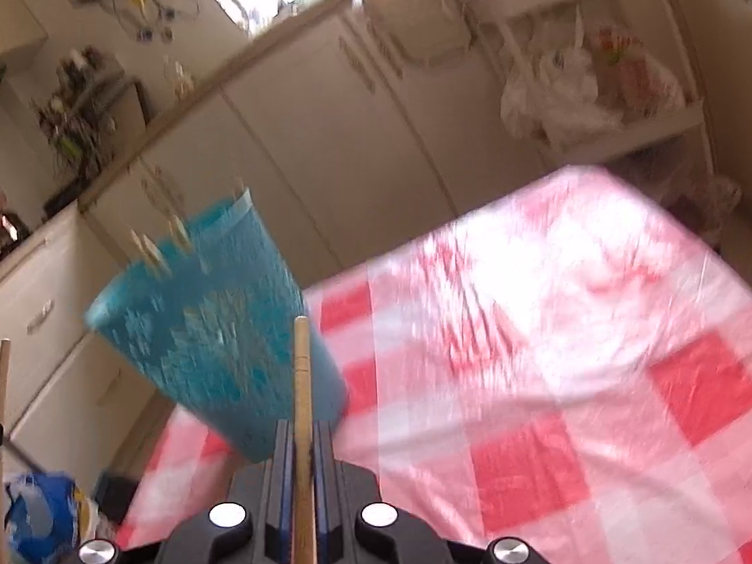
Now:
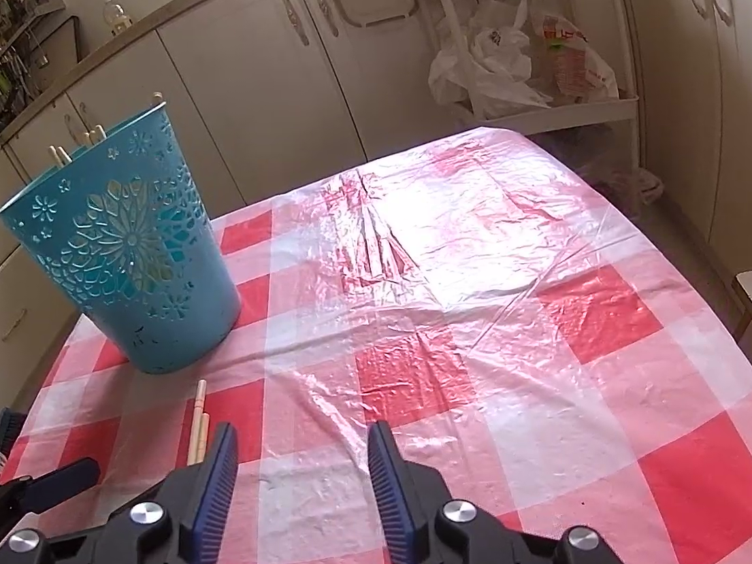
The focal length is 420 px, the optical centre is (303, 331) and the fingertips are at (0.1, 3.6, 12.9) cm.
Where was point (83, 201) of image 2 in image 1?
[179, 315]
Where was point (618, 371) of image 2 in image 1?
[725, 453]
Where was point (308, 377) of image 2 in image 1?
[424, 474]
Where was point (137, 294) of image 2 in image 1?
[243, 398]
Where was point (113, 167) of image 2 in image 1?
[207, 281]
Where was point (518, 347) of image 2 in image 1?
[631, 434]
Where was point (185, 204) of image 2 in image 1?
[284, 300]
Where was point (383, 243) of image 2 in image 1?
[488, 318]
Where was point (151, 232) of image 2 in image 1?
[252, 336]
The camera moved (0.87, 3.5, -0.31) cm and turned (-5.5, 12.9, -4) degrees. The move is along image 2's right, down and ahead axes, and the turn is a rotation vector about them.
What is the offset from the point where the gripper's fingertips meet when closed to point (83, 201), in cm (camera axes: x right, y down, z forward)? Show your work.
Match in image 1: (179, 315)
Lens distortion: too large to triangulate
Estimated depth ≈ 19.4 cm
Right of the camera ≈ -11.8 cm
Down from the camera ≈ -7.0 cm
From the fingertips = (right, down, depth) - fingertips = (-11.8, -7.0, 19.4) - (0.1, 3.6, 12.9) = (-11.9, -10.6, 6.5) cm
Between the fingers? no
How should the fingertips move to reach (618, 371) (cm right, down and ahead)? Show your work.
Match in image 1: (725, 453)
Lens distortion: too large to triangulate
Estimated depth ≈ 15.3 cm
Right of the camera ≈ 14.6 cm
Down from the camera ≈ 1.8 cm
From the fingertips = (right, down, depth) - fingertips = (14.6, 1.8, 15.3) - (0.1, 3.6, 12.9) = (14.5, -1.8, 2.4) cm
Between the fingers? no
